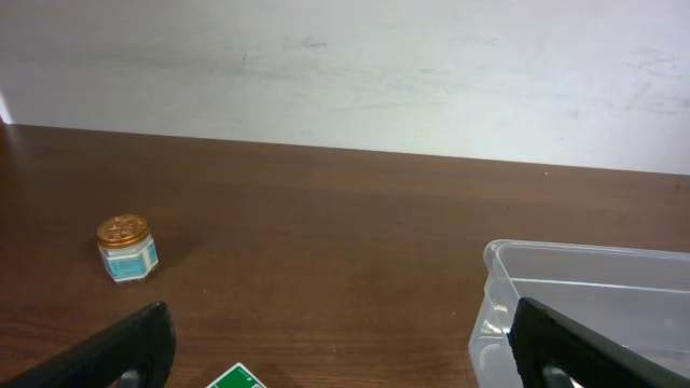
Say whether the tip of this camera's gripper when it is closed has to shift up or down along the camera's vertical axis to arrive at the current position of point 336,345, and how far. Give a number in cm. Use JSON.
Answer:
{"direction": "down", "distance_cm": 8.8}

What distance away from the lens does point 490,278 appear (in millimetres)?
245

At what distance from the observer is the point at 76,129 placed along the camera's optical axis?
0.604m

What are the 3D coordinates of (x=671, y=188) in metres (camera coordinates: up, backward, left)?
(0.012, -0.607, -0.568)

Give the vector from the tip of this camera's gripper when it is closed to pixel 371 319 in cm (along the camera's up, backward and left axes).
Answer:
(-7.6, -21.3, -2.3)

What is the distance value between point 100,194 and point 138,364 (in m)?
0.449

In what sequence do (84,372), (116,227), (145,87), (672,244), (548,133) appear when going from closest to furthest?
1. (84,372)
2. (116,227)
3. (672,244)
4. (145,87)
5. (548,133)

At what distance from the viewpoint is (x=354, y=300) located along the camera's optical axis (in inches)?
12.81

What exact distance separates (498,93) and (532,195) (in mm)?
181

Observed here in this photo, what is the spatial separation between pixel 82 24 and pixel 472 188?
0.649m

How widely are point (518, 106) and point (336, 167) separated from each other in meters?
0.329

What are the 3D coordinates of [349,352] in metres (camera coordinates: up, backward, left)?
(-0.126, -0.278, -0.003)

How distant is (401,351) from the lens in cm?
28.2

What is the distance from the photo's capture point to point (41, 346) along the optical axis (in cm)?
25.9

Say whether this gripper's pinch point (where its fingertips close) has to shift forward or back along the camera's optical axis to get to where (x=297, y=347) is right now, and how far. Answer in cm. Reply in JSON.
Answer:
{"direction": "forward", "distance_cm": 18.3}

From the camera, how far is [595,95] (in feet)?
1.928

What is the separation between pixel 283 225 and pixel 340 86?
0.278 m

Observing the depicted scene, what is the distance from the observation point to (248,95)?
23.02 inches

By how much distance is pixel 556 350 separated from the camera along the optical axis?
0.250ft

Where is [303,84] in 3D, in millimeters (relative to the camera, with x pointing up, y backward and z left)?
(182, -577, 71)

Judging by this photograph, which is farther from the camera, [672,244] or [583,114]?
[583,114]

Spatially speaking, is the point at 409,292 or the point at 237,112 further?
the point at 237,112

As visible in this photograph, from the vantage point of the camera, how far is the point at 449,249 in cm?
40.4

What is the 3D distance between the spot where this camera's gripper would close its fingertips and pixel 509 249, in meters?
0.194

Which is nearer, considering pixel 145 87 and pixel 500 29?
pixel 500 29

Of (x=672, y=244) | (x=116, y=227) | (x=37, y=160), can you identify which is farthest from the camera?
(x=37, y=160)

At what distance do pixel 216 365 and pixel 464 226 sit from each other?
32.3 centimetres
